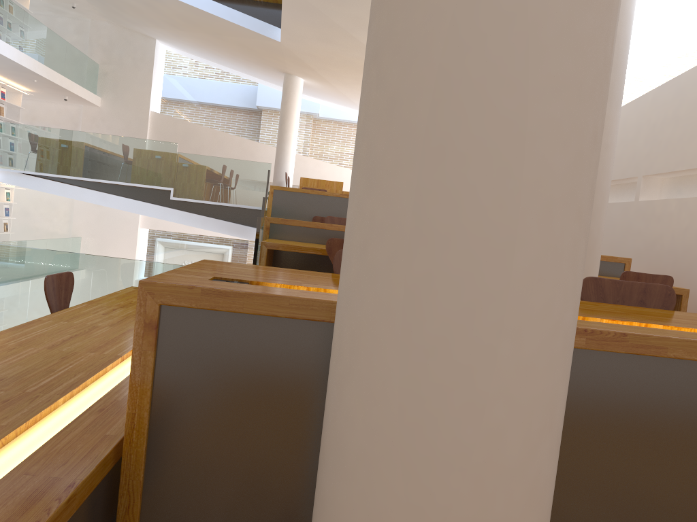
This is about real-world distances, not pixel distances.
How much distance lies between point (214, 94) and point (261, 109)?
1199mm

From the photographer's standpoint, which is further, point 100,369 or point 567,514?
point 100,369

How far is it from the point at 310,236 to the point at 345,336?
4.09m

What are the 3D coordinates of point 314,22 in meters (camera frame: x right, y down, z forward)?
(-0.48, -3.36, 8.50)

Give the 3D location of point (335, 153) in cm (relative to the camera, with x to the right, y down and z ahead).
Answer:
(-31, -269, 1505)

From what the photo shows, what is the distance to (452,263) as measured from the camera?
2.95ft

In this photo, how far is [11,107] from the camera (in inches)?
512

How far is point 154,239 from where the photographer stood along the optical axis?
1495cm

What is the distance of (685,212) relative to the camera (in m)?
5.43

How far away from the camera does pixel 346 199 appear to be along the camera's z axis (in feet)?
25.9

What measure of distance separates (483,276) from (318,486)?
1.64 ft

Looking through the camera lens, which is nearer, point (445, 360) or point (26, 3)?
point (445, 360)

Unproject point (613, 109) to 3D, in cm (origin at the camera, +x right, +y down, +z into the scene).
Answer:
(159, -91, 362)

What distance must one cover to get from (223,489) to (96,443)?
11.8 inches

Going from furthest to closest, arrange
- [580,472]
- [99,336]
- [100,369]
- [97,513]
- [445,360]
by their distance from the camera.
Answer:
[99,336] > [100,369] > [580,472] > [97,513] > [445,360]

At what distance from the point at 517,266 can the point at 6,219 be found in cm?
1454

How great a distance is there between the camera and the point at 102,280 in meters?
4.01

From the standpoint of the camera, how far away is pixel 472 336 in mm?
900

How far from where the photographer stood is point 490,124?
88 cm

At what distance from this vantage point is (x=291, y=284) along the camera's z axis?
5.20 ft

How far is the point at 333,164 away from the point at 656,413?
13.7 m

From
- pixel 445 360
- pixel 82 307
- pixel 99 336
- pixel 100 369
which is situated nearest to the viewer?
pixel 445 360

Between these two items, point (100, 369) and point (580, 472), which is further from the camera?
point (100, 369)
